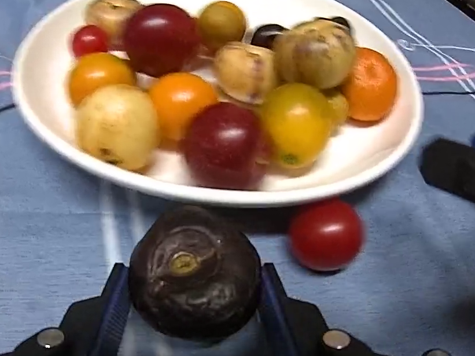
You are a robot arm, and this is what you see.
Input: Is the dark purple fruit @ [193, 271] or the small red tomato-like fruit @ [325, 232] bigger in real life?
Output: dark purple fruit
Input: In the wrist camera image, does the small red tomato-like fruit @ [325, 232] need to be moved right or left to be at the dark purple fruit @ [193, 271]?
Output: left
